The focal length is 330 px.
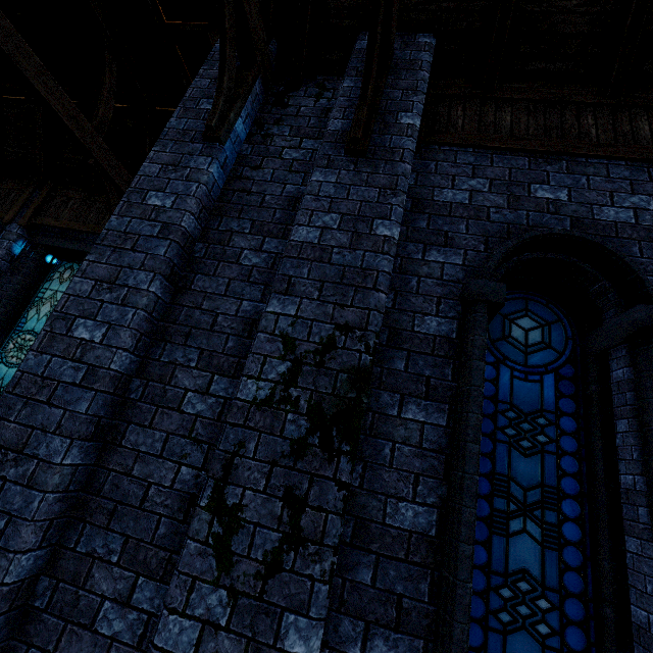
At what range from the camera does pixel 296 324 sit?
267 centimetres

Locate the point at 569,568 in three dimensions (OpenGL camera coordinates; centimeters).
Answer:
(185, -184, -248)

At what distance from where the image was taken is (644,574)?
2.07 meters

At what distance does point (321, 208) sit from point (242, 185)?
3.98 ft

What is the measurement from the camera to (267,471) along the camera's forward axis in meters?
2.25

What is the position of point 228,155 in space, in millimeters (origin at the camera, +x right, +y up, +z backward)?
(-1133, 1966, -3756)

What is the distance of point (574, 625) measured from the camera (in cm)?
235

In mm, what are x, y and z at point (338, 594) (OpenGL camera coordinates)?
(78, -1790, -2182)

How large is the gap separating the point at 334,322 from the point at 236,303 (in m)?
1.07

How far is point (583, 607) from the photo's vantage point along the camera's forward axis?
2383 mm

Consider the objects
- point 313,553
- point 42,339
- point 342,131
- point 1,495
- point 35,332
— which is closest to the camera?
point 313,553

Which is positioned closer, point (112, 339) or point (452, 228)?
point (112, 339)

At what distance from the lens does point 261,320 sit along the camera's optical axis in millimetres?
2742

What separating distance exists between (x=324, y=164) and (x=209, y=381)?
2416mm

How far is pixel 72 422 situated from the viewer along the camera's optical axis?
251 cm

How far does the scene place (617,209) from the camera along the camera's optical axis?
3.17m

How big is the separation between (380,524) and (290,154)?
12.7 feet

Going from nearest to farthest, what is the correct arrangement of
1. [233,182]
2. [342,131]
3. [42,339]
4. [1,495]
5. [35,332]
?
[1,495] → [42,339] → [342,131] → [233,182] → [35,332]

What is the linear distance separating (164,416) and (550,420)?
336cm

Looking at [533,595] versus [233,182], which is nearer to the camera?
[533,595]

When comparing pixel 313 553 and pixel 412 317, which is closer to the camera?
pixel 313 553

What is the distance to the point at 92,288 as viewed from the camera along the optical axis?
3000 millimetres

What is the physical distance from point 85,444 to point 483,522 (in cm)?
322
